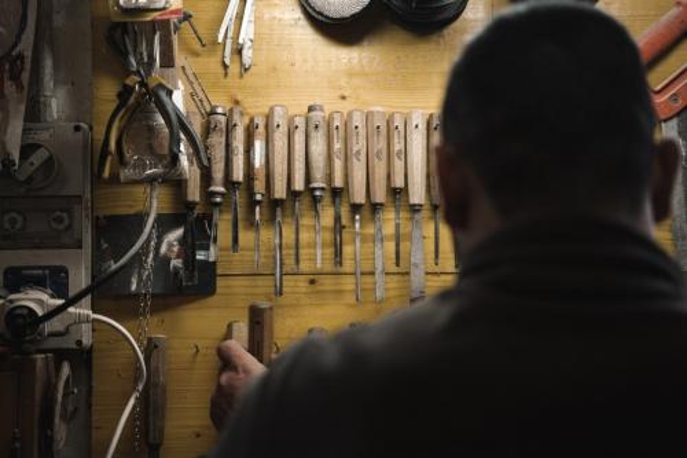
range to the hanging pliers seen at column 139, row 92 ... 1.37 m
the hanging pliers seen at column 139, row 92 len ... 0.18 m
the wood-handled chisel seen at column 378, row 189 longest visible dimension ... 0.25 m
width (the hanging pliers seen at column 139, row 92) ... 0.07 m
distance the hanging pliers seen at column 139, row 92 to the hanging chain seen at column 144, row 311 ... 0.30 m
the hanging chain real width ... 0.01 m
